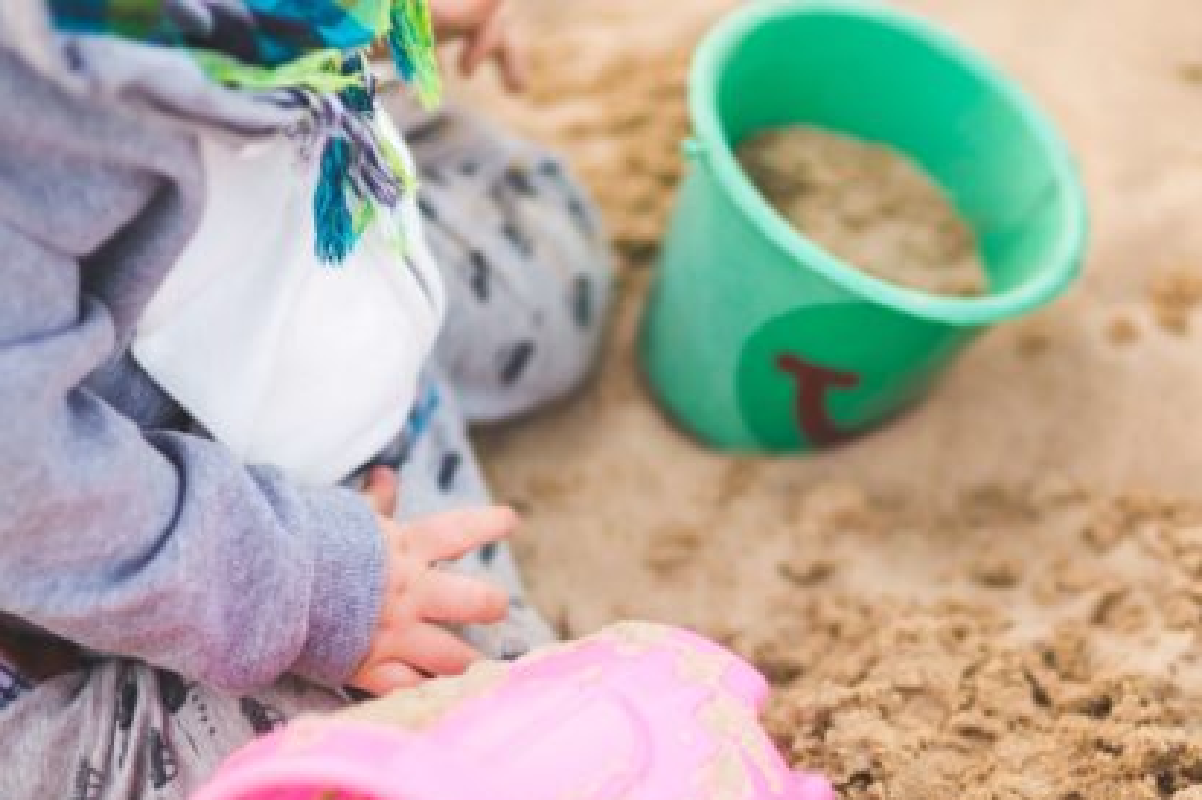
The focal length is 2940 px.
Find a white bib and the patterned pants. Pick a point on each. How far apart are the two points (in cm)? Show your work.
White bib: at (292, 318), depth ≈ 97.2 cm
Patterned pants: at (484, 373), depth ≈ 115.7 cm
Difference in the image plane ≈ 4.5 cm
Depth difference = 115.7 - 97.2 = 18.5 cm
Straight-line distance = √(difference in the image plane² + depth difference²) = √(4.5² + 18.5²) = 19.0 cm
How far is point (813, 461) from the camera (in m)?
1.196
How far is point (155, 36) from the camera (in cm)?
84.0
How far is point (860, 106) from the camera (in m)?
1.211
